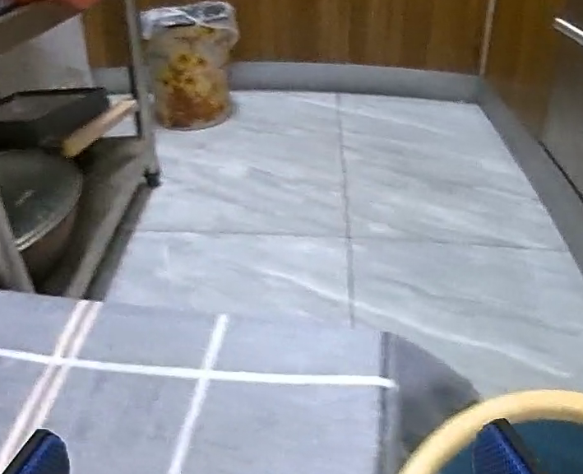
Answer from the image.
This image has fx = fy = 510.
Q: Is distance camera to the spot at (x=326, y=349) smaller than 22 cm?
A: No
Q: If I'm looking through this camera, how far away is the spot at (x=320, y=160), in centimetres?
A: 113.7 cm
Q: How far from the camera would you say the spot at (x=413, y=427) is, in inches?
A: 15.4 in
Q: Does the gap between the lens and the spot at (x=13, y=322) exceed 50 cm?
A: No
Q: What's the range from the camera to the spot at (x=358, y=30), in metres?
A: 1.370 m
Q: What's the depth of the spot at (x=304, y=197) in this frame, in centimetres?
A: 100.8 cm
